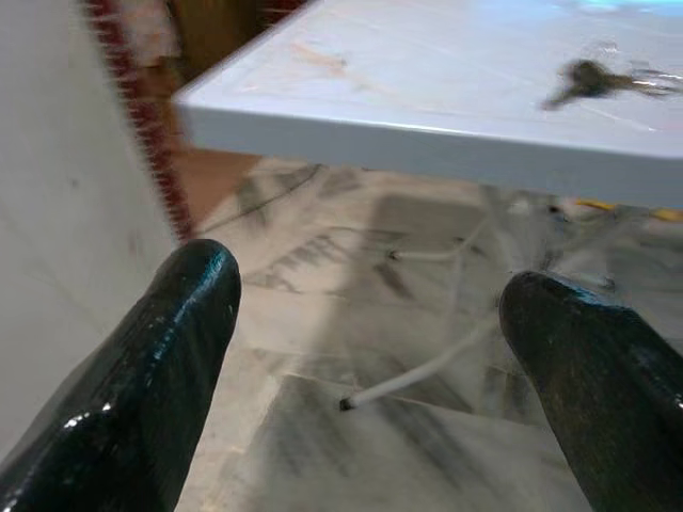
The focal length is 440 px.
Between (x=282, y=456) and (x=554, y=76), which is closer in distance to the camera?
(x=554, y=76)

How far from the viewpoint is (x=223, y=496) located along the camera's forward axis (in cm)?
81.7

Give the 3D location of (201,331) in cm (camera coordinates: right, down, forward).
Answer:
(-2.6, 1.3, 7.8)

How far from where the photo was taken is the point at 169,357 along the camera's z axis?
65 millimetres

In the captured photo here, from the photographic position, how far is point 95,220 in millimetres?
833

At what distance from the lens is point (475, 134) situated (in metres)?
0.311

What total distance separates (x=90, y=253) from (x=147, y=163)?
216 mm

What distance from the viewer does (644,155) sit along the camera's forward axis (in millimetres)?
283

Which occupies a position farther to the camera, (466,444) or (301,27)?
(466,444)

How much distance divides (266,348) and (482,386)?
19.77 inches

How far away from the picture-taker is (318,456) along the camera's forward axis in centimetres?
85.7

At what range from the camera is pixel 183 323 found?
7.1 centimetres

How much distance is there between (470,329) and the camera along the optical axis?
1.037m

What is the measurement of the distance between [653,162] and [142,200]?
892 millimetres

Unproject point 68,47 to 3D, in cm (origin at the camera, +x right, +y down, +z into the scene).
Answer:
(-50.4, -38.8, 78.6)

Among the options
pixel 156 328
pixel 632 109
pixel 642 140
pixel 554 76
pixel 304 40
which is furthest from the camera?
pixel 304 40

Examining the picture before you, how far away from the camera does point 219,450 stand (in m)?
0.871

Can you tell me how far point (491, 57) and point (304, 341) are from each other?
76.4 centimetres

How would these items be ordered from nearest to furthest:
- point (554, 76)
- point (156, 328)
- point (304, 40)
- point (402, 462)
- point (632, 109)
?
point (156, 328) < point (632, 109) < point (554, 76) < point (304, 40) < point (402, 462)

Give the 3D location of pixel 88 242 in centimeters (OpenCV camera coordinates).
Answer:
(-49.1, -2.9, 82.6)

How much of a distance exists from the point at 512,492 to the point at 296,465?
0.416 m

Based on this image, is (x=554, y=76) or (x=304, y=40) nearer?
(x=554, y=76)

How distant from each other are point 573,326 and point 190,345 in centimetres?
6.8
